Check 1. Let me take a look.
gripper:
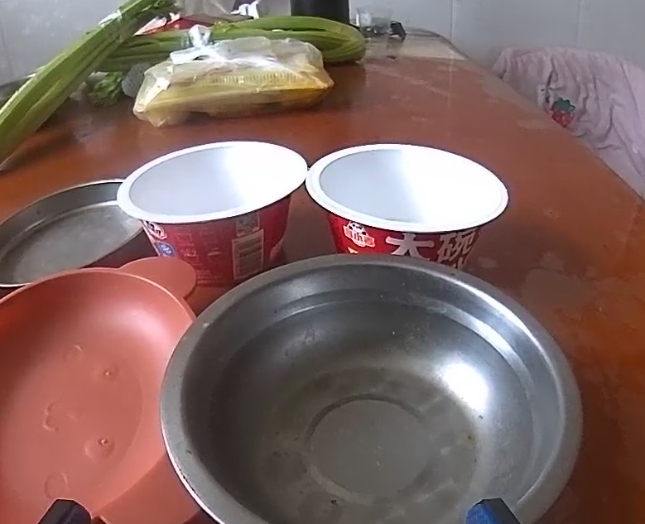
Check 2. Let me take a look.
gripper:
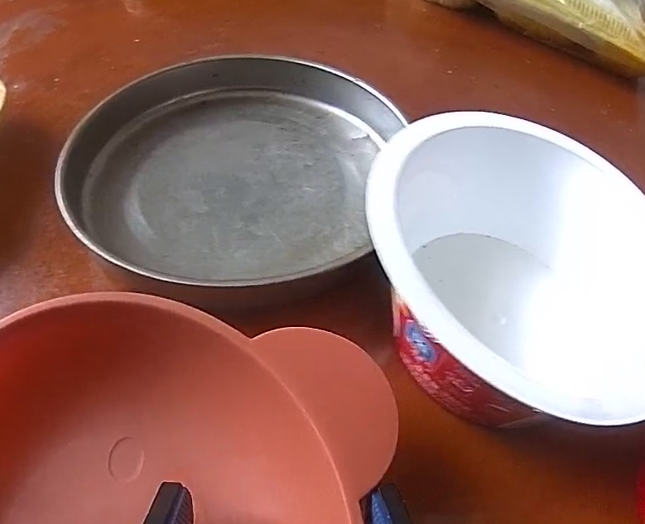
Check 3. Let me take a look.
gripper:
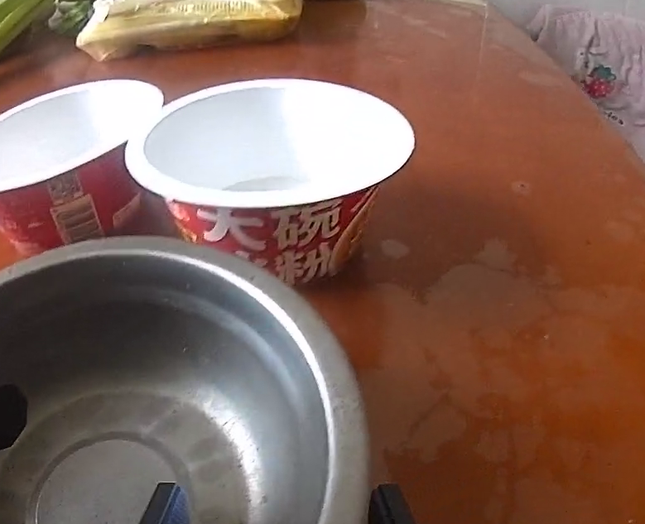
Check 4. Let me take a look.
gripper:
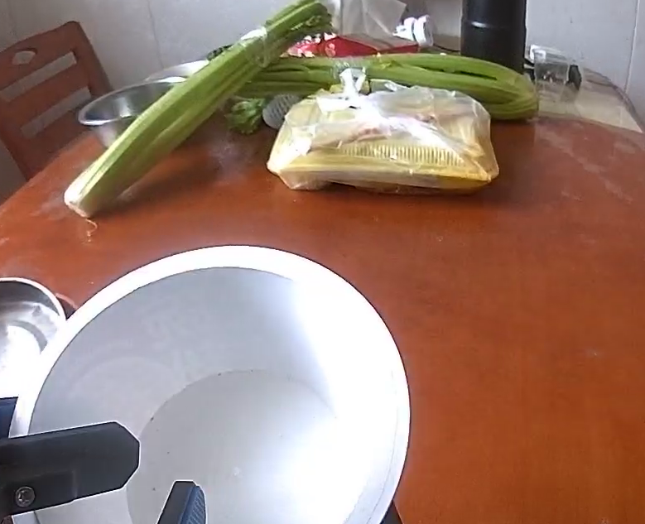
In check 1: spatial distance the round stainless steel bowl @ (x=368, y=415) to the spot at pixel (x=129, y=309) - 13.0cm
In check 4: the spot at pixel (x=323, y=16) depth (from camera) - 62.7cm
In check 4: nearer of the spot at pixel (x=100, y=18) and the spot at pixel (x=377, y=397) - the spot at pixel (x=377, y=397)
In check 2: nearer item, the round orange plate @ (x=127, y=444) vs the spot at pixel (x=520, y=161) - the round orange plate @ (x=127, y=444)
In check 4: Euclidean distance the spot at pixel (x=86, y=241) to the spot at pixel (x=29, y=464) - 40.3cm
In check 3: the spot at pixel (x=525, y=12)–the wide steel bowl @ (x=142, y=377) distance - 130.2cm
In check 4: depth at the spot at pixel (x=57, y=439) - 10.6cm
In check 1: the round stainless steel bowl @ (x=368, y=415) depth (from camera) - 20.4cm
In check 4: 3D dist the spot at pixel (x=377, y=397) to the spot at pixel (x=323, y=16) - 62.8cm
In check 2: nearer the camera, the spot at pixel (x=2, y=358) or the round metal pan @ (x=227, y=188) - the spot at pixel (x=2, y=358)
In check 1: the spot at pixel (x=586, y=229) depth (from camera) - 34.6cm
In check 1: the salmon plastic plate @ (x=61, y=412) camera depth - 20.2cm
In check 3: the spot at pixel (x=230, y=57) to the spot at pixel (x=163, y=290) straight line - 34.3cm
